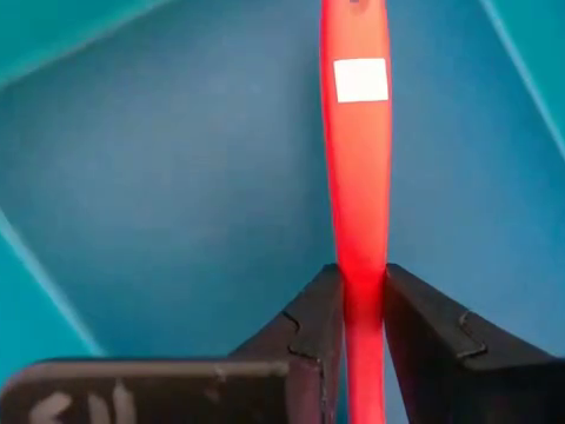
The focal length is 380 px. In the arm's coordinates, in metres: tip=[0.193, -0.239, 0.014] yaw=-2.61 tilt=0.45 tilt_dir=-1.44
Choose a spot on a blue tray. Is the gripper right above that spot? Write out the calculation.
Blue tray: at (121, 177)
Going straight down, the gripper lands at: (360, 278)
Gap right in the picture ≈ -0.070 m
Gap up in the picture ≈ 0.029 m
Picture right, in the arm's axes = (cos(yaw), sin(yaw)) = (cos(-2.61), sin(-2.61)) = (-0.862, -0.507)
Picture up, in the arm's axes = (-sin(yaw), cos(yaw)) = (0.507, -0.862)
Move = gap right · picture right + gap up · picture up = -0.070 · (-0.862, -0.507) + 0.029 · (0.507, -0.862) = (0.075, 0.010) m
Goal = tip + move = (0.193, -0.239) + (0.075, 0.010) = (0.268, -0.229) m
Length of the move = √(0.075² + 0.010²) = 0.076 m
Lined up (within 0.02 m)? 0.076 ≥ 0.02, so no
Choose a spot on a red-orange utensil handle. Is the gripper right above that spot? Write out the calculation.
Red-orange utensil handle: at (358, 153)
Going straight down, the gripper lands at: (360, 278)
Gap right in the picture ≈ -0.006 m
Gap up in the picture ≈ 0.030 m
Picture right, in the arm's axes = (cos(yaw), sin(yaw)) = (cos(-2.61), sin(-2.61)) = (-0.862, -0.507)
Picture up, in the arm's axes = (-sin(yaw), cos(yaw)) = (0.507, -0.862)
Move = gap right · picture right + gap up · picture up = -0.006 · (-0.862, -0.507) + 0.030 · (0.507, -0.862) = (0.020, -0.023) m
Goal = tip + move = (0.193, -0.239) + (0.020, -0.023) = (0.213, -0.262) m
Length of the move = √(0.020² + (-0.023)²) = 0.030 m
Lined up (within 0.02 m)? 0.030 ≥ 0.02, so no
